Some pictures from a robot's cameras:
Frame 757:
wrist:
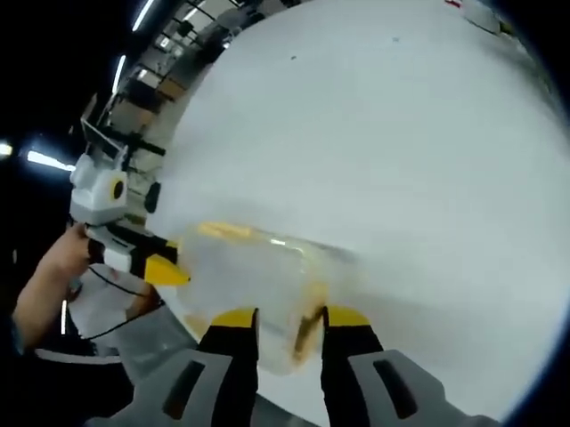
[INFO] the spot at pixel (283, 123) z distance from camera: 256 millimetres
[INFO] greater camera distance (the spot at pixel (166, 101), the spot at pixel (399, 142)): the spot at pixel (166, 101)
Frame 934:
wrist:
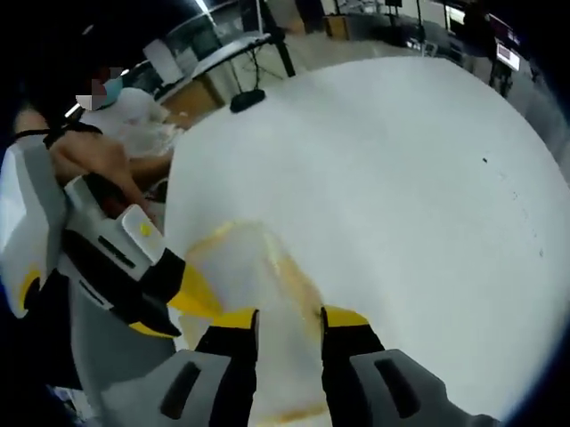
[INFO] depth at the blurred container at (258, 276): 215 millimetres
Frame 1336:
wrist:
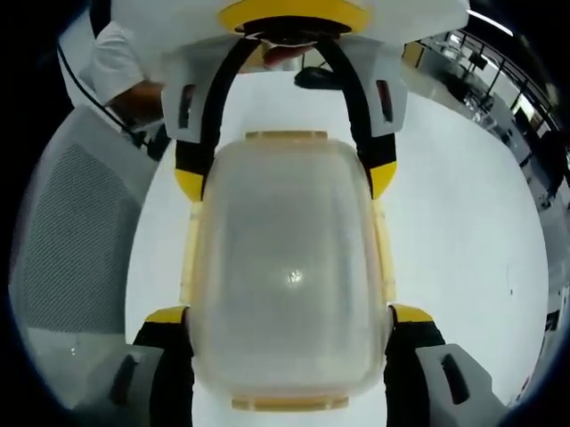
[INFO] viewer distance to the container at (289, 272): 103 millimetres
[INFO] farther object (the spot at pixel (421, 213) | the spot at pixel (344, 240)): the spot at pixel (421, 213)
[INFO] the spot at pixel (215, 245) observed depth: 107 millimetres
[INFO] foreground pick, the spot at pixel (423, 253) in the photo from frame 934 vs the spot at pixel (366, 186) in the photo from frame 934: the spot at pixel (423, 253) in the photo from frame 934
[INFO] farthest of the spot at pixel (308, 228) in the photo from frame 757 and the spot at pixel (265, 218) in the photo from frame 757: the spot at pixel (265, 218) in the photo from frame 757
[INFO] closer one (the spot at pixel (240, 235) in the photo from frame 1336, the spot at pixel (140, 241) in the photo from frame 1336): the spot at pixel (240, 235) in the photo from frame 1336
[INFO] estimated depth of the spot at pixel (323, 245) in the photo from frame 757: 191 millimetres
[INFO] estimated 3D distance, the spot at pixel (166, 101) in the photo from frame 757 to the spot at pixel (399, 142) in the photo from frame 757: 5842 millimetres
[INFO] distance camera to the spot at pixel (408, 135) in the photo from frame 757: 159 millimetres
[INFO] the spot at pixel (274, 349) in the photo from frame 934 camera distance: 172 millimetres
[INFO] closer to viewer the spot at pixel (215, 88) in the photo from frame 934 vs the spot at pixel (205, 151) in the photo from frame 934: the spot at pixel (205, 151) in the photo from frame 934
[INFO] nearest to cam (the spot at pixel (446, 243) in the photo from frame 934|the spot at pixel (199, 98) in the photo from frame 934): the spot at pixel (446, 243) in the photo from frame 934
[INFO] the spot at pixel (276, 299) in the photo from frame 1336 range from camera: 97 millimetres
